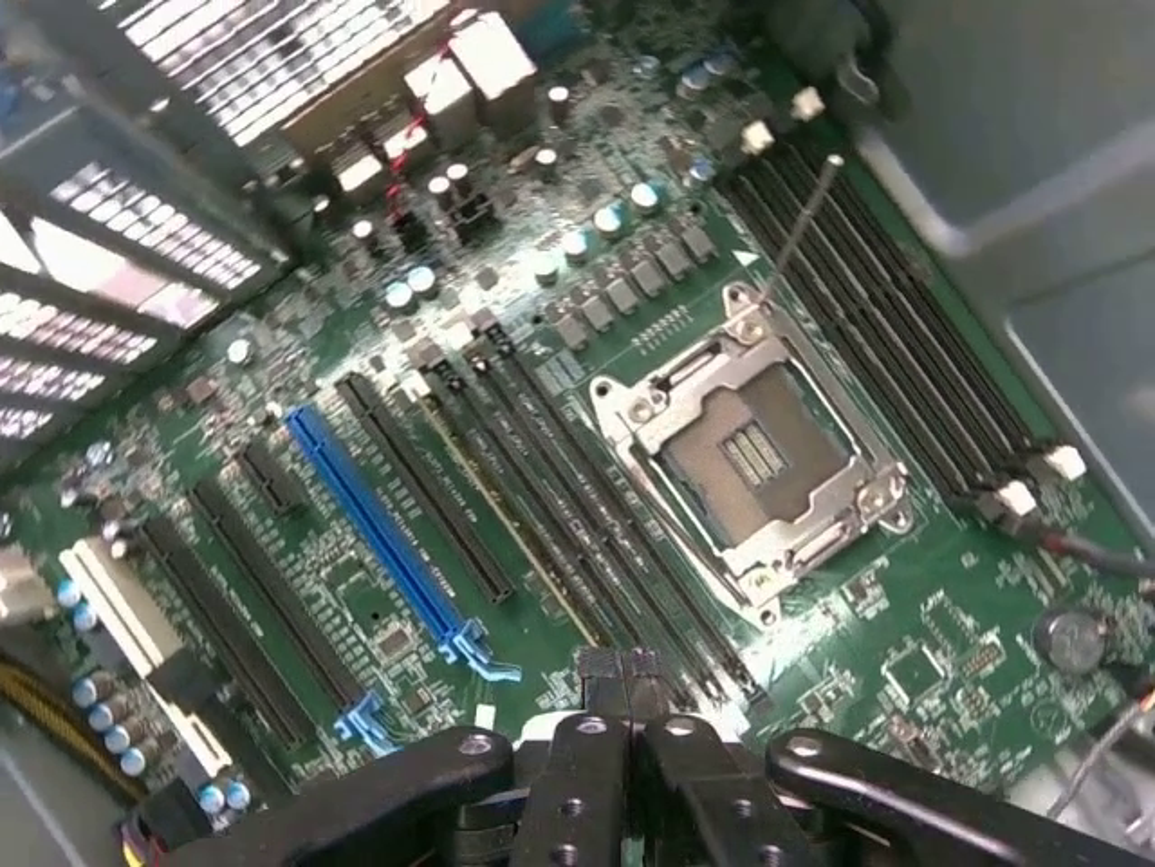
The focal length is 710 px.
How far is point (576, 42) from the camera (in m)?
0.246
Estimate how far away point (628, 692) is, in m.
0.127
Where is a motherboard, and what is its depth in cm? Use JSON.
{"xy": [544, 419], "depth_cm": 23.8}
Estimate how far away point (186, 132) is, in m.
0.185
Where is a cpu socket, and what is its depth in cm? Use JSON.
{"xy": [764, 470], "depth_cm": 24.0}
